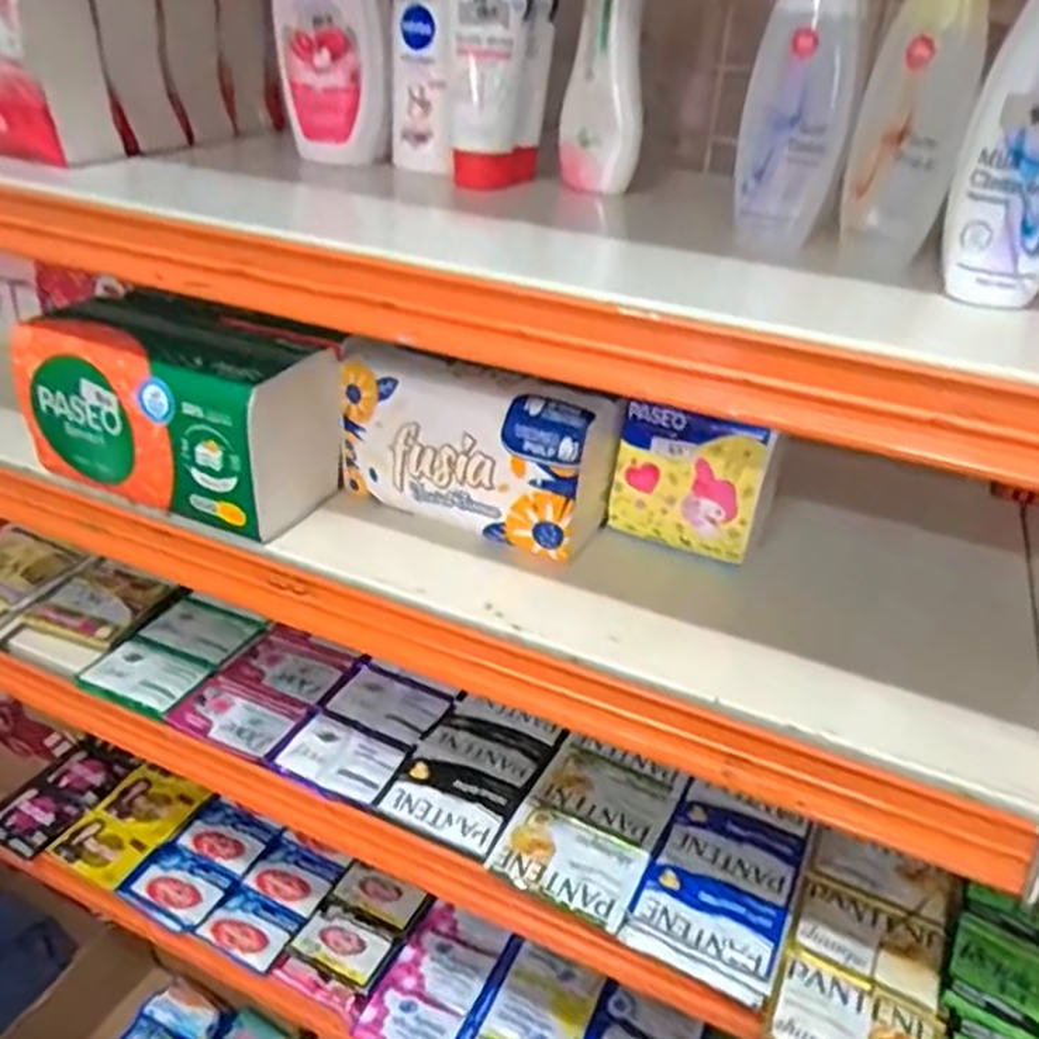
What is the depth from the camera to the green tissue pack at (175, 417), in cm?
57.2
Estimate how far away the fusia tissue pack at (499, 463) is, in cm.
55.3
